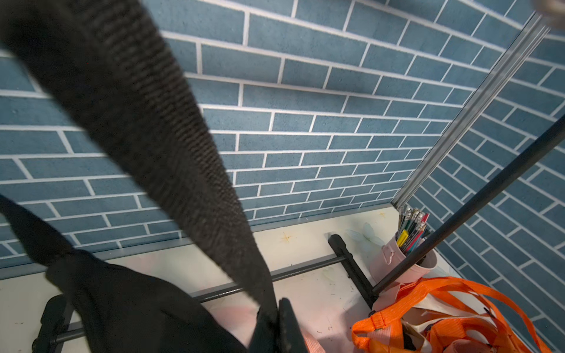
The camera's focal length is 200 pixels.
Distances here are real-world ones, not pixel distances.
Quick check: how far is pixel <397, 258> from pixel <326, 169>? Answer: 245 millimeters
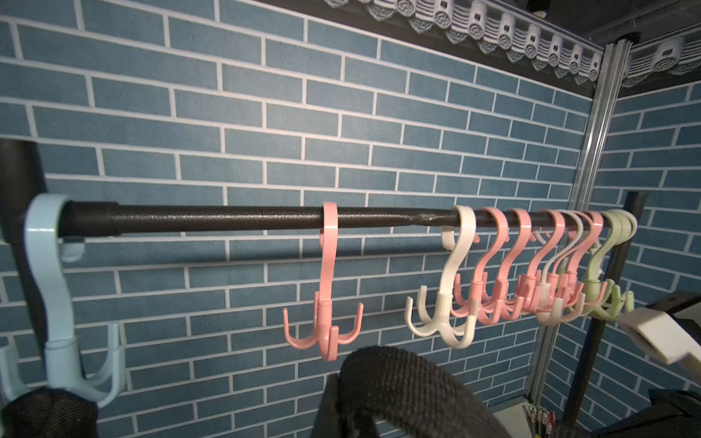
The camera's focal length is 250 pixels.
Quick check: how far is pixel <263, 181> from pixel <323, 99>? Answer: 162 millimeters
